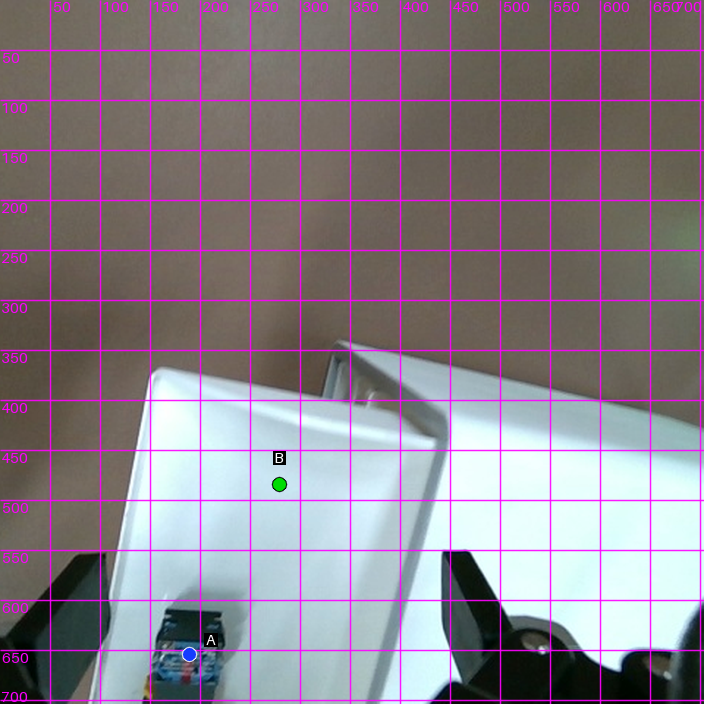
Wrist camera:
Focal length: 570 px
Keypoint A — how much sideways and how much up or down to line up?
left 52 mm, down 112 mm
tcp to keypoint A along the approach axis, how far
119 mm
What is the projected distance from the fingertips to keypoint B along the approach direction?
148 mm
